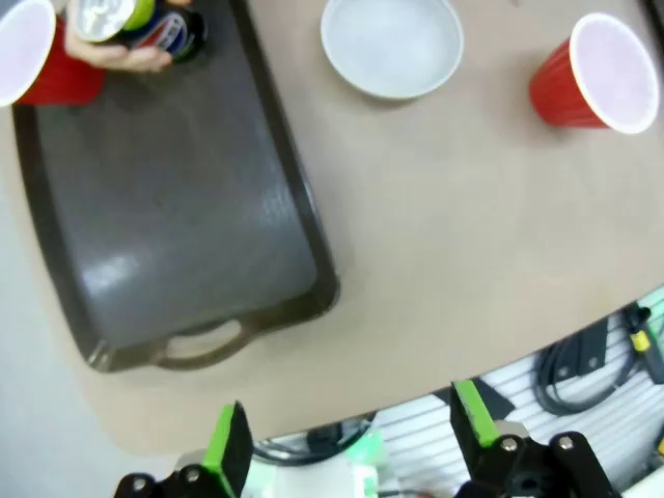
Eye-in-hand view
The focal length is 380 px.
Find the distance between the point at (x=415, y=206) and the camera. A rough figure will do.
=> roughly 34 centimetres
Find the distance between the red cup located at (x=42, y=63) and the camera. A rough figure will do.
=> roughly 20 centimetres
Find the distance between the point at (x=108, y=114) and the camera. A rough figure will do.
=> roughly 29 centimetres
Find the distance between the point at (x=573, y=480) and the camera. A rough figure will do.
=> roughly 7 centimetres
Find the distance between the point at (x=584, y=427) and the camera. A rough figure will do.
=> roughly 55 centimetres
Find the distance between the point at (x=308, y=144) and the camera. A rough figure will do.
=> roughly 32 centimetres
